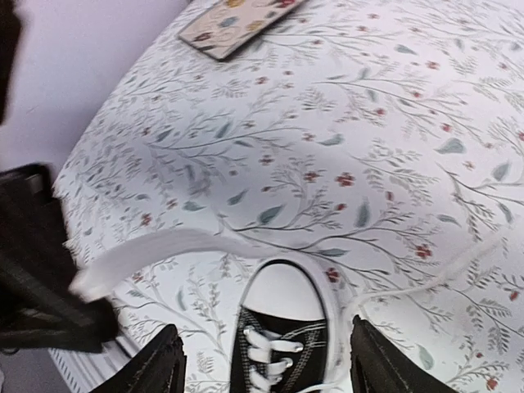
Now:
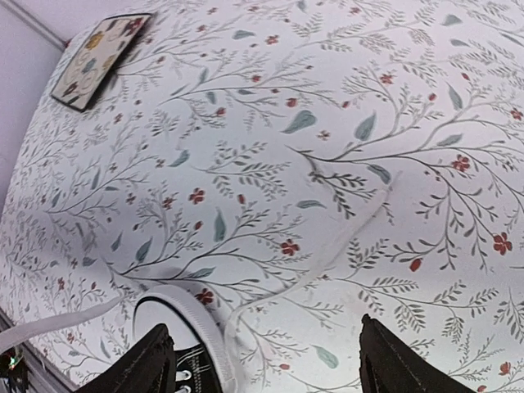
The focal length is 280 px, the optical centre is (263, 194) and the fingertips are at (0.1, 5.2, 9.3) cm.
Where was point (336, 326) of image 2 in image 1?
[443, 331]
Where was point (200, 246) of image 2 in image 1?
[338, 227]
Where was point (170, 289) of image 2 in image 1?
[304, 258]
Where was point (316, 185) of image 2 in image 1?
[456, 205]
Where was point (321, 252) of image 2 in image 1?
[448, 263]
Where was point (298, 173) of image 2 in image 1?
[443, 190]
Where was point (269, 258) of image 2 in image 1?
[403, 256]
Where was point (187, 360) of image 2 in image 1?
[306, 333]
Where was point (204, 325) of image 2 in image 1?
[331, 302]
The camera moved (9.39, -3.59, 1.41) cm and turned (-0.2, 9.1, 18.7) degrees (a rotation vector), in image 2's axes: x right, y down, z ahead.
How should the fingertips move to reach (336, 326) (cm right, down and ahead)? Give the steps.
Same point in image 1: (443, 331)
Lens distortion: too large to triangulate
Depth by eye ≈ 19.4 cm
Right of the camera ≈ 5.7 cm
Down from the camera ≈ 10.1 cm
From the fingertips = (right, down, depth) − fingertips = (5.7, 10.1, 19.4) − (0.1, 5.2, 9.3) = (5.6, 4.9, 10.1) cm
Between the fingers? no
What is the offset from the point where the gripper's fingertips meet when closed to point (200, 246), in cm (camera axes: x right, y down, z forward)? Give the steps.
Same point in image 1: (338, 227)
Lens distortion: small
Without the rotation = (338, 227) rotated by (0.2, -9.1, -18.7) degrees = (299, 207)
Parallax in x = 299 − 200 = 99 px
Pixels from centre = 299 − 263 = 36 px
Depth = (focal length × move right − pixels from centre × move ahead) ÷ parallax = (280 × 9.39 − 36 × 1.41) ÷ 99 = (2629.2 − 50.76) ÷ 99 = 2578.44 ÷ 99 = 26.0 cm
Right of the camera ≈ -6.1 cm
Down from the camera ≈ 5.0 cm
From the fingertips = (right, down, depth) − fingertips = (-6.1, 5.0, 26.0) − (0.1, 5.2, 9.3) = (-6.2, -0.2, 16.7) cm
Between the fingers? no
